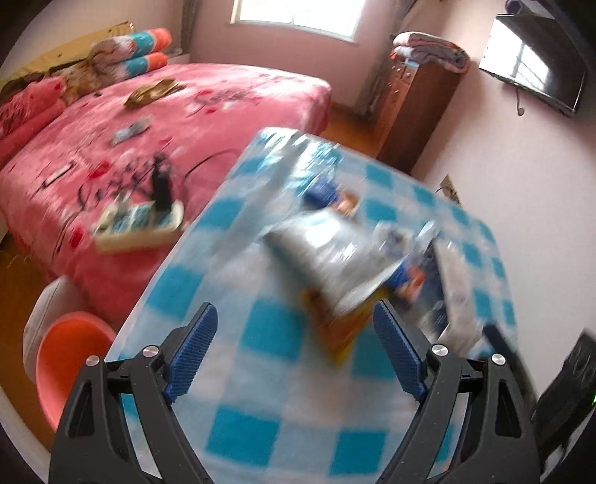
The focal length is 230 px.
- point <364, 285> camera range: 20.1 cm
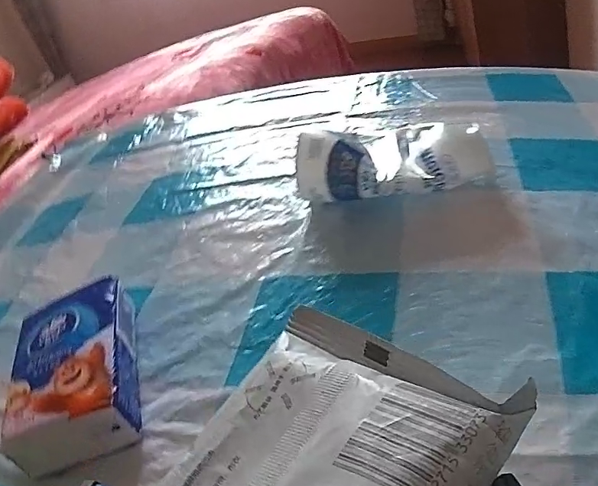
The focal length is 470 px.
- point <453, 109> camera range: 28.7 cm
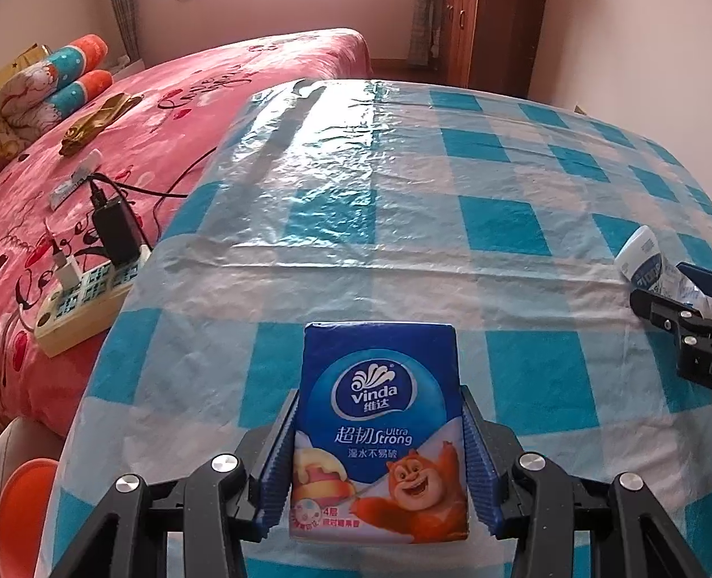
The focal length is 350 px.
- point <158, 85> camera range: 95.8 cm
